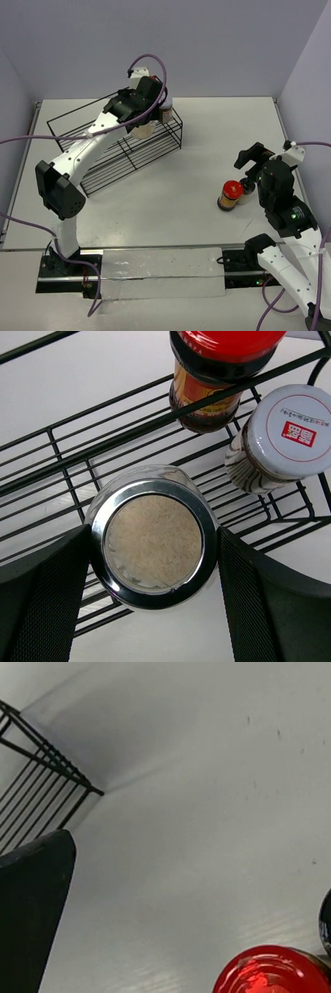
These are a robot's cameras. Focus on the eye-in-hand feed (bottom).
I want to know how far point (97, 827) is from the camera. 501 mm
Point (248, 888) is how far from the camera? 402 mm
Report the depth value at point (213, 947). 405 mm
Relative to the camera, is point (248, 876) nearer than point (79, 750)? Yep
